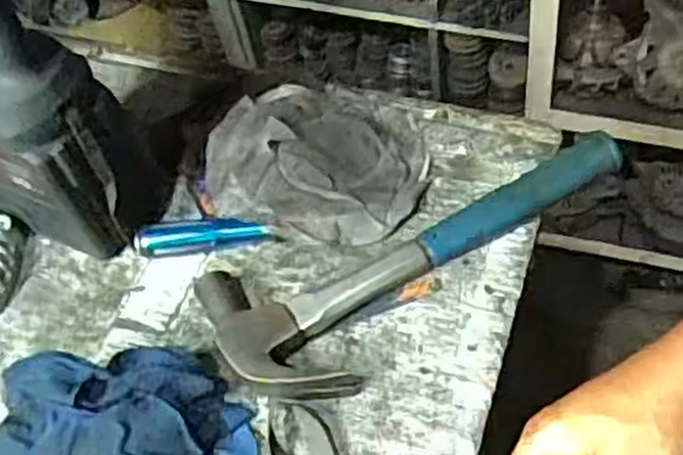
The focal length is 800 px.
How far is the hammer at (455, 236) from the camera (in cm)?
57.9
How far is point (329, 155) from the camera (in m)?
0.621
